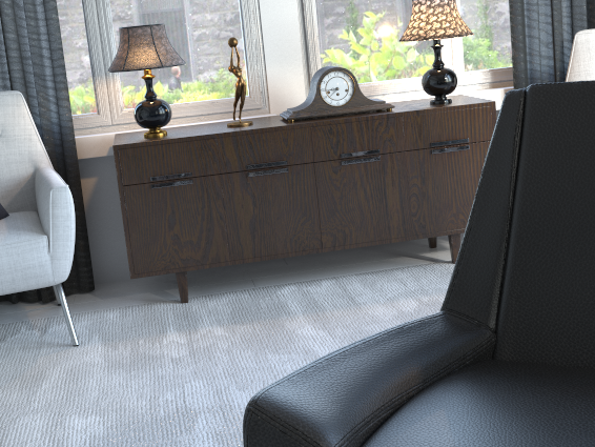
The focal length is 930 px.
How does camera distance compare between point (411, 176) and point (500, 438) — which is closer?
point (500, 438)

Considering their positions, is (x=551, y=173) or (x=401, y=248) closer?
(x=551, y=173)

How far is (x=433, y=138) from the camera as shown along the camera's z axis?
341 centimetres

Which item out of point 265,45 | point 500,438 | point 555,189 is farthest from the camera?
point 265,45

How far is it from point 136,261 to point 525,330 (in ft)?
6.25

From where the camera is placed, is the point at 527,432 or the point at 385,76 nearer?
the point at 527,432

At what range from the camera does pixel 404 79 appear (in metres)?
3.85

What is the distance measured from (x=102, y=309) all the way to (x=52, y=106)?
795 mm

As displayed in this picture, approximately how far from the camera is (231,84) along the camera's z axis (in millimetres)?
3758

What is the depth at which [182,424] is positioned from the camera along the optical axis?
237 centimetres

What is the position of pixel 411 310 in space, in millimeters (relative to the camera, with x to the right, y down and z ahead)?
(377, 287, 3083)

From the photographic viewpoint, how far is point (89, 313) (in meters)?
3.39

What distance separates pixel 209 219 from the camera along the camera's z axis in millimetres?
3329

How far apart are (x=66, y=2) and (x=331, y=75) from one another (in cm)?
109

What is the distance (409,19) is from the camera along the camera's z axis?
383 centimetres

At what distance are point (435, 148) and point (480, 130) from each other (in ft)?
0.60

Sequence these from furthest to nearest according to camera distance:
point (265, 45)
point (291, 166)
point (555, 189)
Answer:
point (265, 45) → point (291, 166) → point (555, 189)

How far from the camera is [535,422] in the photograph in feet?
4.53

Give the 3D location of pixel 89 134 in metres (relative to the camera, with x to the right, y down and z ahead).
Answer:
(-0.82, -0.35, 3.69)

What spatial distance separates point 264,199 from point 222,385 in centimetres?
93

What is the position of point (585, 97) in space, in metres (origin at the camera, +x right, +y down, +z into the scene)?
(0.53, -0.23, 1.69)

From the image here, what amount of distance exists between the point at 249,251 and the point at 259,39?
0.91 metres

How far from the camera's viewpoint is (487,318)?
1.70 metres
